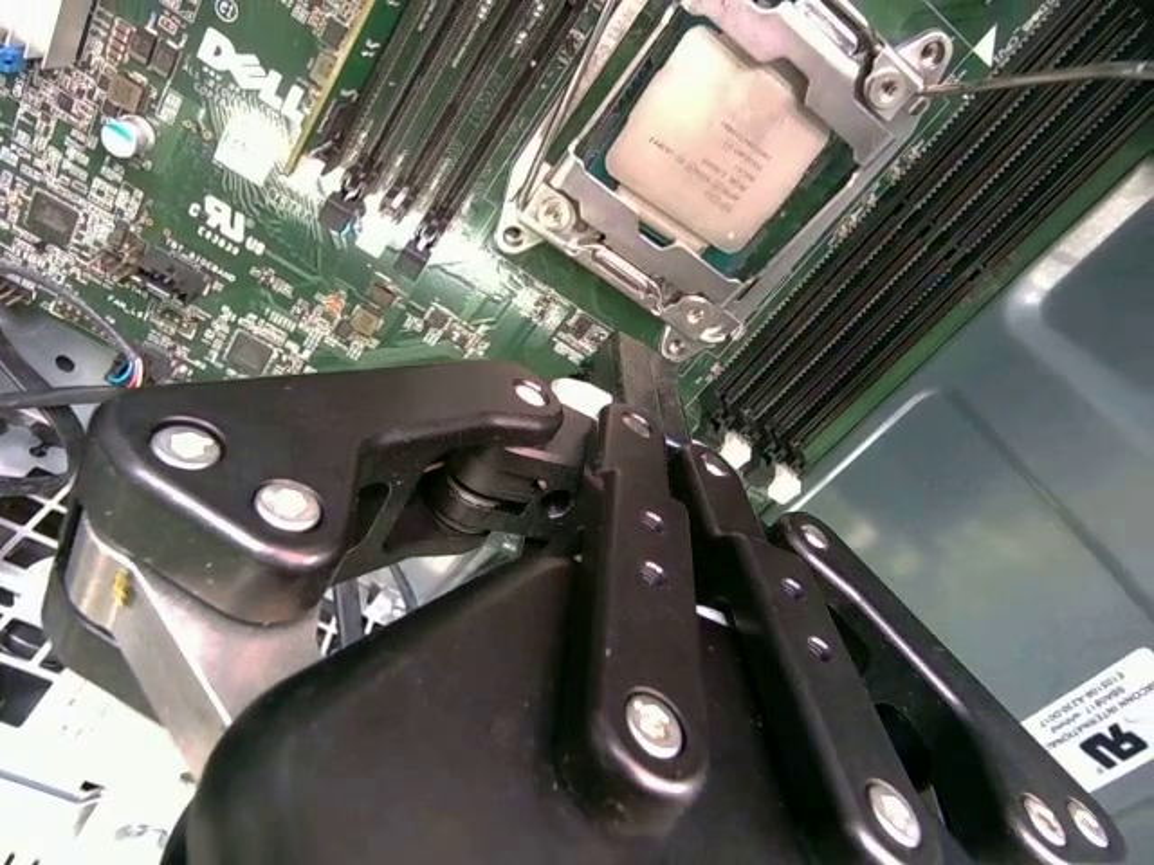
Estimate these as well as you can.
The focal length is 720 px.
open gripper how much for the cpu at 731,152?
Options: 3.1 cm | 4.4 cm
4.4 cm
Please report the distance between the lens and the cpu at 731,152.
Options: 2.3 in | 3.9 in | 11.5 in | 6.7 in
6.7 in
